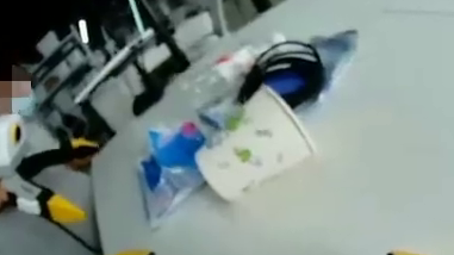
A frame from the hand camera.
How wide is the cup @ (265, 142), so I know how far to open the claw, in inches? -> 2.0
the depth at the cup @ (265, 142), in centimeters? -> 17.9
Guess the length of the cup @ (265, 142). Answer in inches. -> 3.2
